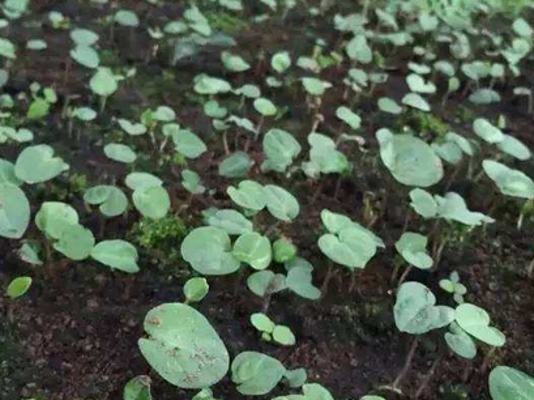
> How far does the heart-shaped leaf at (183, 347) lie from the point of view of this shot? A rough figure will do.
37cm
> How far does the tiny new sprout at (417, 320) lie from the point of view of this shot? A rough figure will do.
39cm
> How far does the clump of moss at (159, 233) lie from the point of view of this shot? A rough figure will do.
46cm
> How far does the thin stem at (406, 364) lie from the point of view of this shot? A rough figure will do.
41cm
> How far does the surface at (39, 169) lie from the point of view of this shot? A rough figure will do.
44cm
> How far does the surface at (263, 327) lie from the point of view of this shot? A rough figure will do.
41cm
